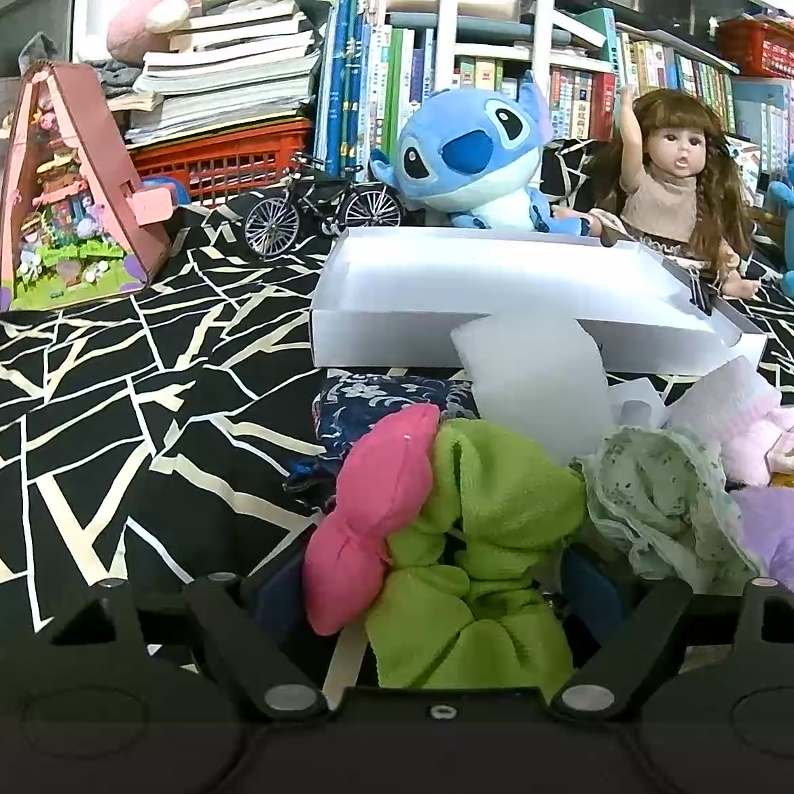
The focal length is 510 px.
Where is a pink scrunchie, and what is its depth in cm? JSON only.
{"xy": [386, 476], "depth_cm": 11.8}
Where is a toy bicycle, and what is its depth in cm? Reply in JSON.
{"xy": [330, 200], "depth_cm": 49.9}
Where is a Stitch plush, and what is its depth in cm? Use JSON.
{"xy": [470, 151], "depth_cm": 41.2}
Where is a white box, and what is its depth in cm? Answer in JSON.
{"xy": [394, 289], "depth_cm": 39.4}
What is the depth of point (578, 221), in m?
0.476
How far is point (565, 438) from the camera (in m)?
0.175
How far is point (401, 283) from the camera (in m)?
0.406
